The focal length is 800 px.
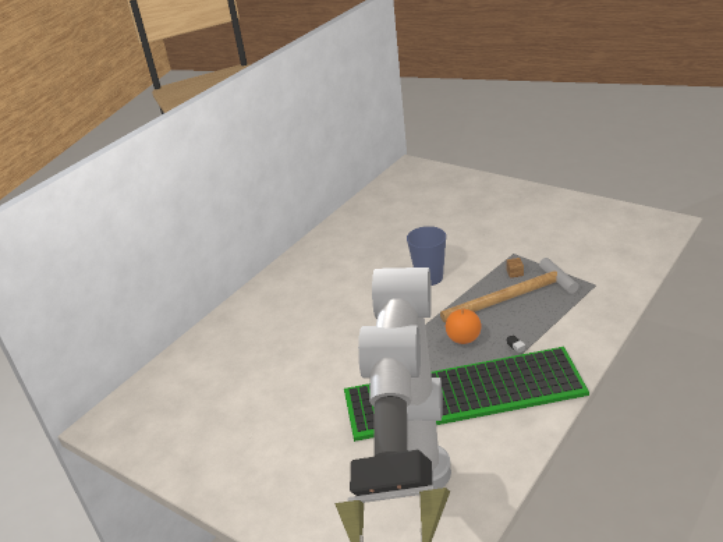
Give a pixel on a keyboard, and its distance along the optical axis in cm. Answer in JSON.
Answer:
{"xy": [486, 389], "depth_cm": 146.2}

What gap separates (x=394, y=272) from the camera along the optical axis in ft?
3.424

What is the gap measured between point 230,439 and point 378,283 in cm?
57.7

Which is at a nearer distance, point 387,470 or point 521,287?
point 387,470

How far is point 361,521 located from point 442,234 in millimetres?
930

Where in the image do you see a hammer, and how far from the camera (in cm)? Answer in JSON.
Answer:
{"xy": [518, 289], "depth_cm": 168.5}

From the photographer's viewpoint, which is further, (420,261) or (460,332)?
(420,261)

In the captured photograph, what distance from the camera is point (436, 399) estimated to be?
120.1 centimetres

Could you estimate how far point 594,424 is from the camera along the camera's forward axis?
217.9 cm

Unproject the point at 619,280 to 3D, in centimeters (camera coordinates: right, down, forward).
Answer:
(55.1, 2.1, 170.7)

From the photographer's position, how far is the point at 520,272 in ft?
5.740

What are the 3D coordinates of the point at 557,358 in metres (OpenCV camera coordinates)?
(0.372, 0.166, 1.507)

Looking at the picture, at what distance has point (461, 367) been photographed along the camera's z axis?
152.3cm

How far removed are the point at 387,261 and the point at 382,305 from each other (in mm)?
836

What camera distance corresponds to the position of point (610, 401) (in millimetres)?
2240

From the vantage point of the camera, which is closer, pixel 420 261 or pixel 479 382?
pixel 479 382

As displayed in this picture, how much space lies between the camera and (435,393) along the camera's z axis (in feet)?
3.948

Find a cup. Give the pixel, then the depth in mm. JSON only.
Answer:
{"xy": [428, 254], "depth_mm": 1709}

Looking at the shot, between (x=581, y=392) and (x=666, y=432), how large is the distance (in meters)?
0.838

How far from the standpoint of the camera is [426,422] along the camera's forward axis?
4.053 feet
